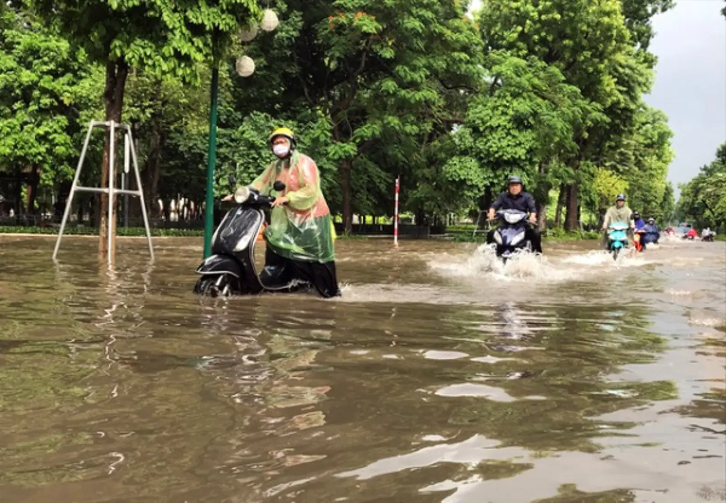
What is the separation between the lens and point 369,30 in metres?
26.9

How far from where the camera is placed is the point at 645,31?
42.7 meters

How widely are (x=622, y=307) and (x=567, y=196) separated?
143 ft

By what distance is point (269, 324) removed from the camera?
5.68m

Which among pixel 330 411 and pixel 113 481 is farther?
pixel 330 411

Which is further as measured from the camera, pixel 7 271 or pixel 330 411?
pixel 7 271

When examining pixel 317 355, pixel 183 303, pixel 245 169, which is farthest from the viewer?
pixel 245 169

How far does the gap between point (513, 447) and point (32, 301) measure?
208 inches

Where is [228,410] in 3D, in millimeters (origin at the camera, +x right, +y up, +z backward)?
(-577, -683, -3182)

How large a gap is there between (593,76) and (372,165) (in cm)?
1255

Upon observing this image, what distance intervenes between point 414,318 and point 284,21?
25.8 meters

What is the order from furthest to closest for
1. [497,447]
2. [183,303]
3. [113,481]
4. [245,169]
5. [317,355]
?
[245,169], [183,303], [317,355], [497,447], [113,481]

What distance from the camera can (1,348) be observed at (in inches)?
173

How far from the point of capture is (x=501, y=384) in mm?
3801

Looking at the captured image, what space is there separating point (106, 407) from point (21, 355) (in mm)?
1353

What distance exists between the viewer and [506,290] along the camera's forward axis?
8.88 meters

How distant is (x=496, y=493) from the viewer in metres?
2.31

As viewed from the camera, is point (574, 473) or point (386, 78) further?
point (386, 78)

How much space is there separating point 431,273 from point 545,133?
20.3 meters

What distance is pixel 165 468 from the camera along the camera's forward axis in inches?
97.1

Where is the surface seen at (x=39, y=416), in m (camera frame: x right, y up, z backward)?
(-1.31, -0.67, -3.00)

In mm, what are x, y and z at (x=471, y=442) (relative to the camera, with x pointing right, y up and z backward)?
(416, -731, -2830)

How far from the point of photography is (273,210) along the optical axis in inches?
298
